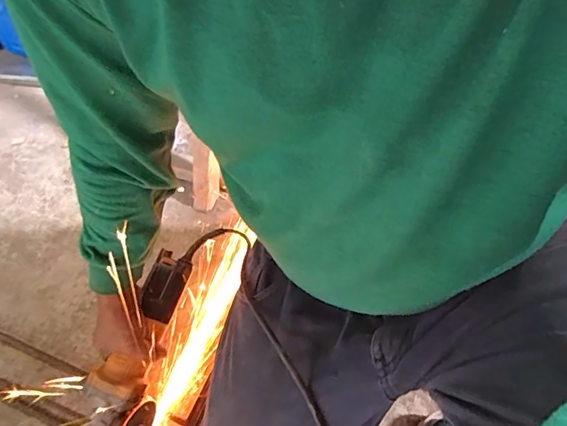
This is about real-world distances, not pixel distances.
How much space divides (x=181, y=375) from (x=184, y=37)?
57.6 centimetres

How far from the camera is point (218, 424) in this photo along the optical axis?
0.469 metres

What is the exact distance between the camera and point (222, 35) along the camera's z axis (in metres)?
0.227

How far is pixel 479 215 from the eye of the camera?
24.2cm

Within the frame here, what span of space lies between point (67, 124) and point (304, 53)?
0.285 m

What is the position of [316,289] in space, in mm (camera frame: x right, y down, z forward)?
(28, 62, 356)

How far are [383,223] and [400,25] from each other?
11.1cm

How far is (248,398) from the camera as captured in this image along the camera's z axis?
0.457 metres

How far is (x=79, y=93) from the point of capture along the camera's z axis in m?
0.367

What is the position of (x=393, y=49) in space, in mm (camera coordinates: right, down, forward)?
(50, -74, 201)

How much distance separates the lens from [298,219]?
0.303 m

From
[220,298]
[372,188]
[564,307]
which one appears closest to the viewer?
[372,188]

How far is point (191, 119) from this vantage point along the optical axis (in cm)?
28.3

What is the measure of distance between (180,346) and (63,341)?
0.699 feet

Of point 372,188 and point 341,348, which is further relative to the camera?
point 341,348

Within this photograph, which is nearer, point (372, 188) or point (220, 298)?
point (372, 188)

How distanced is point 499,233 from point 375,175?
83 mm

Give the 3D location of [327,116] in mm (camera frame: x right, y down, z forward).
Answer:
(25, -53, 247)

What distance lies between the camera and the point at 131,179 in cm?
47.2

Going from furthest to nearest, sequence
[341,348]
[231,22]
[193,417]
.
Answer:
[193,417], [341,348], [231,22]

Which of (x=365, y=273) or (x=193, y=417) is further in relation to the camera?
(x=193, y=417)

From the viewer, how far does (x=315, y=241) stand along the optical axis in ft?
1.006

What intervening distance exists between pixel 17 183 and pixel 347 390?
2.975 ft
